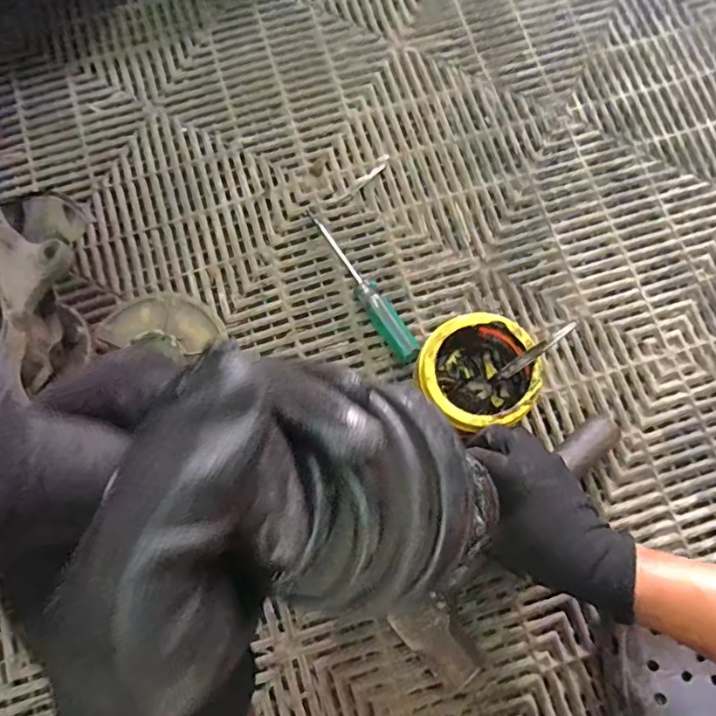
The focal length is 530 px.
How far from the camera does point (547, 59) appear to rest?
582 millimetres

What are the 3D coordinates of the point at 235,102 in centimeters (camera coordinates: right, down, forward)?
(-13.2, -27.6, 57.3)

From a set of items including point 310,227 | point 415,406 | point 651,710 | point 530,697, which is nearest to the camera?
point 415,406

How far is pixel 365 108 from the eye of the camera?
0.572 m

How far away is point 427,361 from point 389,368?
0.248 ft

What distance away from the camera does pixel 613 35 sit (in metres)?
0.589

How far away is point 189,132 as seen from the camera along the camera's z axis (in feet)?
1.863

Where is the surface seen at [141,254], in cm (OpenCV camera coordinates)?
(-22.3, -10.6, 54.6)

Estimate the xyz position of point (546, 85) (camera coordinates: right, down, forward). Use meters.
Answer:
(0.204, -0.296, 0.576)

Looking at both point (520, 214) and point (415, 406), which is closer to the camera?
point (415, 406)

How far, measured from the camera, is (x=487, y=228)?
1.802 ft

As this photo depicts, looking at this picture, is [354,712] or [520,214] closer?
[354,712]

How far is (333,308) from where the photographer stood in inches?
20.86

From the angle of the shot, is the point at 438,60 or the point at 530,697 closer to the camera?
the point at 530,697

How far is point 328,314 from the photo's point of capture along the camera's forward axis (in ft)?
1.738

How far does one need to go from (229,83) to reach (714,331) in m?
0.564

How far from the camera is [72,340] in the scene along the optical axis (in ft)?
1.536

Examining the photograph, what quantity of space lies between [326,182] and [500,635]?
46.3cm

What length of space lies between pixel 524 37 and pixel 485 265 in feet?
0.880

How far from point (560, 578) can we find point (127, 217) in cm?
51.7

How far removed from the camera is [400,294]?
536 millimetres

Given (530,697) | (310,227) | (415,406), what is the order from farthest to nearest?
(310,227), (530,697), (415,406)

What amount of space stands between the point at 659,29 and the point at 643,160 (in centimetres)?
16.1
